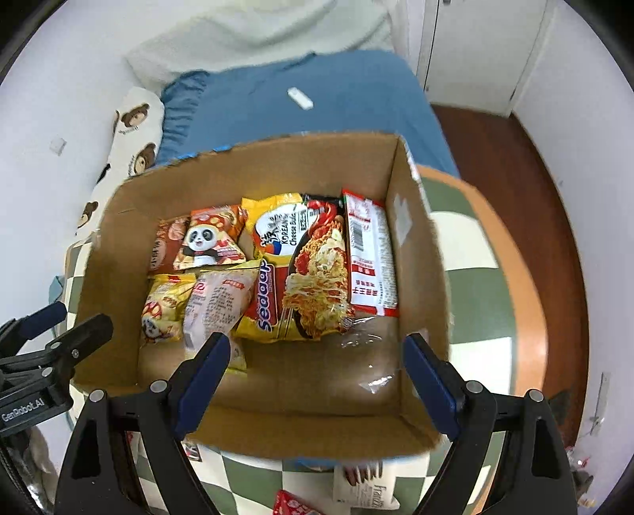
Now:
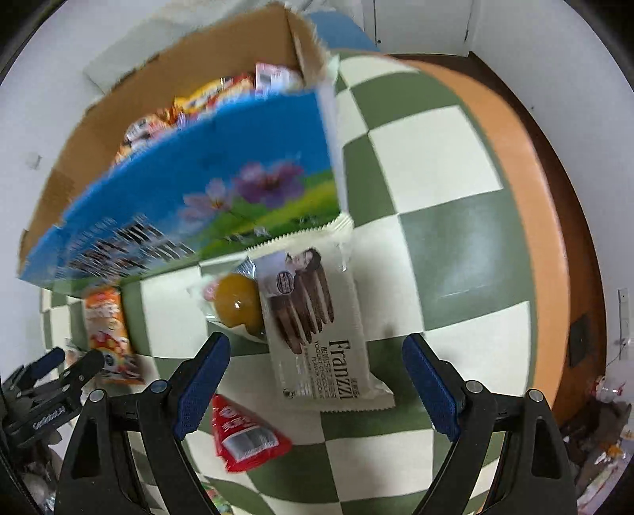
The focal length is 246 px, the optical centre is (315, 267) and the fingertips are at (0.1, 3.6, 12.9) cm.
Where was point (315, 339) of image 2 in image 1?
[366, 482]
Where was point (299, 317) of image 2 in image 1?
[359, 470]
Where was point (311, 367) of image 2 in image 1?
[359, 493]
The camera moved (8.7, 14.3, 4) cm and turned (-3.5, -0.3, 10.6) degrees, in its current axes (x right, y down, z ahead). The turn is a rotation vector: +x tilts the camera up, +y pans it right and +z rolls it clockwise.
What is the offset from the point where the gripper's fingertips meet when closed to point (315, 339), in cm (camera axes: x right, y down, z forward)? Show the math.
In image 1: (366, 482)
Lens distortion: too large to triangulate
Estimated depth ≈ 13.5 cm
Right of the camera = (x - centre x) · depth / focal length = (315 - 315) · 13.5 / 246 = 0.0 cm
Down from the camera = (y - centre y) · depth / focal length = (339 - 267) · 13.5 / 246 = 4.0 cm
Offset = (right, down, depth) - fingertips = (0.0, 4.0, 13.5) - (0.1, 3.6, 12.9) = (-0.1, 0.4, 0.6) cm
Would the fingertips close on that exact spot? yes
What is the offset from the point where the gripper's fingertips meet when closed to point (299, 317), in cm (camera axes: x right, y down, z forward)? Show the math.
In image 1: (359, 470)
Lens distortion: too large to triangulate
Estimated depth ≈ 13.9 cm
Right of the camera = (x - centre x) · depth / focal length = (299 - 315) · 13.9 / 246 = -0.9 cm
Down from the camera = (y - centre y) · depth / focal length = (317 - 267) · 13.9 / 246 = 2.8 cm
Offset = (right, down, depth) - fingertips = (-0.9, 2.8, 13.9) - (0.1, 3.6, 12.9) = (-1.0, -0.8, 1.0) cm
Would the fingertips close on that exact spot? maybe
